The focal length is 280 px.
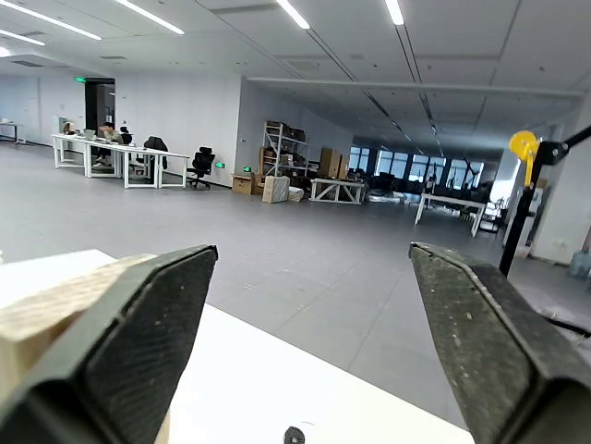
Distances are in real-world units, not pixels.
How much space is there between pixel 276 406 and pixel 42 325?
0.34 metres

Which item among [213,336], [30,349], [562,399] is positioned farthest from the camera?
[213,336]

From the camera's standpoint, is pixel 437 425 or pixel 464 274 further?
pixel 437 425

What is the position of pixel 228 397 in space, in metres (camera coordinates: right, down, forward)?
(-0.098, 0.201, 0.351)

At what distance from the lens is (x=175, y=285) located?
0.07 metres

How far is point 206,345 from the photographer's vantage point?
0.43m

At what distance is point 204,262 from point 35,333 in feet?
0.14

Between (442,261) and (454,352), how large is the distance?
2.4 centimetres

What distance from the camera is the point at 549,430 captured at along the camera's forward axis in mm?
47

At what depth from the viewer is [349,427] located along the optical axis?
333mm

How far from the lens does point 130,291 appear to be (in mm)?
63

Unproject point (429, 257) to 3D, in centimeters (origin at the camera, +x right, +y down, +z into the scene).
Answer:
(3.8, 0.7, 8.7)

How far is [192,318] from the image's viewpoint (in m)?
0.08

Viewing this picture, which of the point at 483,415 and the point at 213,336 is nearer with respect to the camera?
the point at 483,415

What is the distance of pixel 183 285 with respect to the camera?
0.257 feet

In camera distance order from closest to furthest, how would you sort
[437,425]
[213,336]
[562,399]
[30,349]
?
1. [562,399]
2. [30,349]
3. [437,425]
4. [213,336]

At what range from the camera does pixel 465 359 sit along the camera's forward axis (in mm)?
69

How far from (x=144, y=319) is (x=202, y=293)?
28mm

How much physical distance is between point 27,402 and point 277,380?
1.269 feet

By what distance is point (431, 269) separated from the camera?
8.6 centimetres

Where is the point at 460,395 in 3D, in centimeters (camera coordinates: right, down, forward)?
(3.9, 4.0, 7.1)

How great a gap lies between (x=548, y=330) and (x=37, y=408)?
3.51 inches

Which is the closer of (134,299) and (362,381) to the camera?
(134,299)
